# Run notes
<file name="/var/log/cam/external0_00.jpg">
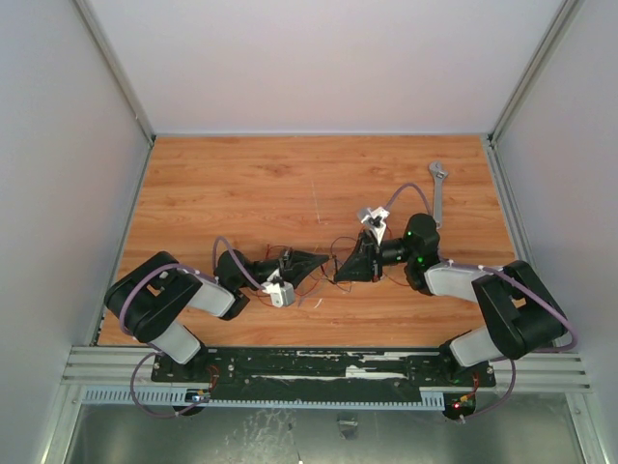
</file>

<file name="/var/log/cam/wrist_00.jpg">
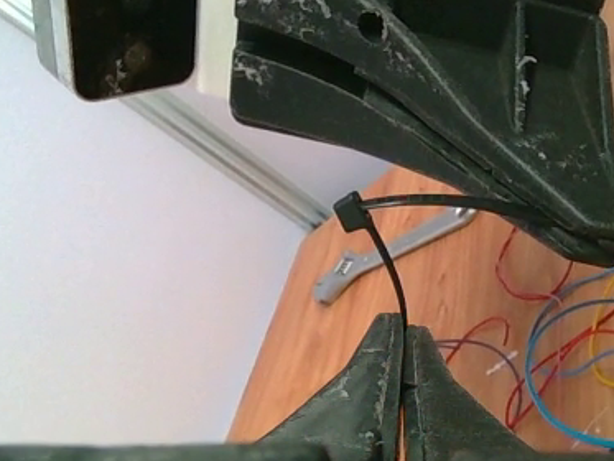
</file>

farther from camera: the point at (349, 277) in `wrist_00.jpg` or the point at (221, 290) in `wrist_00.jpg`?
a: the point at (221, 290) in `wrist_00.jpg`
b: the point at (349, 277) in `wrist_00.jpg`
a
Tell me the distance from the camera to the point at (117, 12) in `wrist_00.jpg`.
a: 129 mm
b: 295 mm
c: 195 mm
c
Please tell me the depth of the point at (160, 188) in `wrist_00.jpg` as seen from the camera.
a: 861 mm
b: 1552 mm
a
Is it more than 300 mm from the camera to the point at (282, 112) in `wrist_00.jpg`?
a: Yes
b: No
b
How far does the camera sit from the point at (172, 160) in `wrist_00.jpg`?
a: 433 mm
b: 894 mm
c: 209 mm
b
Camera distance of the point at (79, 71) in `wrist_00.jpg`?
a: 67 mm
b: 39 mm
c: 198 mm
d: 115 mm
c
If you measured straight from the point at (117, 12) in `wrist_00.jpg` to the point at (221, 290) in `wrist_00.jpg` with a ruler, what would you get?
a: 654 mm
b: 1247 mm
a
